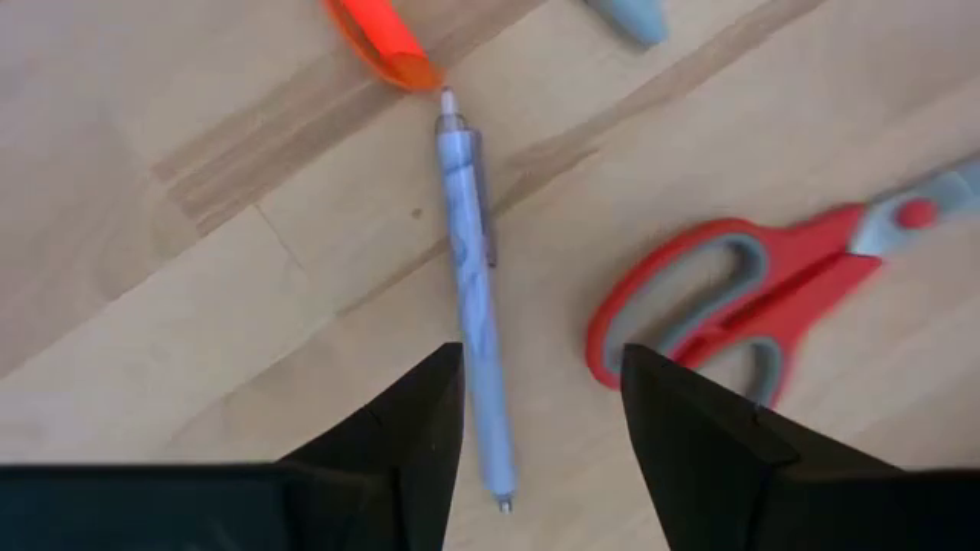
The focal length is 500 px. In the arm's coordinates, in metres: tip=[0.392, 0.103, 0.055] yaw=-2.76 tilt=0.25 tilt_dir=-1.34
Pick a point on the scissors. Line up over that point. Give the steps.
Scissors: pixel (720, 299)
Spot straight below the gripper: (516, 311)
Error right in the image ≈ 0.068 m
Error up in the image ≈ 0.006 m
Image right, in the arm's axes = (cos(yaw), sin(yaw)) = (cos(-2.76), sin(-2.76)) = (-0.928, -0.372)
Image up, in the arm's axes = (-sin(yaw), cos(yaw)) = (0.372, -0.928)
Move = error right × image right + error up × image up = 0.068 × (-0.928, -0.372) + 0.006 × (0.372, -0.928) = (-0.061, -0.031) m
Target = tip + move = (0.392, 0.103) + (-0.061, -0.031) = (0.331, 0.072) m
Distance to move = √((-0.061)² + (-0.031)²) = 0.068 m
Lined up to begin with (within 0.02 m)? 0.068 ≥ 0.02, so no
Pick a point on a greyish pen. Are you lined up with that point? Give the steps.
Greyish pen: pixel (472, 276)
Spot straight below the gripper: (516, 311)
Error right in the image ≈ -0.015 m
Error up in the image ≈ 0.014 m
Image right, in the arm's axes = (cos(yaw), sin(yaw)) = (cos(-2.76), sin(-2.76)) = (-0.928, -0.372)
Image up, in the arm's axes = (-sin(yaw), cos(yaw)) = (0.372, -0.928)
Move = error right × image right + error up × image up = -0.015 × (-0.928, -0.372) + 0.014 × (0.372, -0.928) = (0.019, -0.007) m
Target = tip + move = (0.392, 0.103) + (0.019, -0.007) = (0.411, 0.096) m
Distance to move = √(0.019² + (-0.007)²) = 0.02025 m
Lined up (within 0.02 m)? 0.02025 ≥ 0.02, so no
